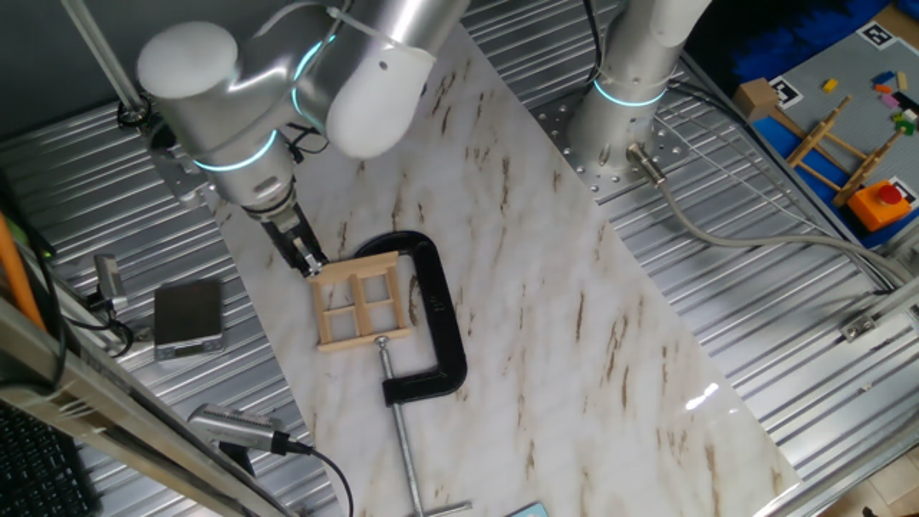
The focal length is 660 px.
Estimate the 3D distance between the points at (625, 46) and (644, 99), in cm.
11.2
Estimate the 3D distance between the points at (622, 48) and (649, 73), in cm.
6.1
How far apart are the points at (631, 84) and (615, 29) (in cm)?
8.9
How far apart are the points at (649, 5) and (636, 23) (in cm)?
5.0
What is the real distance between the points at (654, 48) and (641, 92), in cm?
9.5
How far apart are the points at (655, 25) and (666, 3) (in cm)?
4.8
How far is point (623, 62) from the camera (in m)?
1.010
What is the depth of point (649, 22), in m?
0.926
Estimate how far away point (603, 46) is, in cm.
103.6
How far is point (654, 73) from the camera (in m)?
1.016
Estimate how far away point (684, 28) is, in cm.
94.4
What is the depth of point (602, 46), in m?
1.042
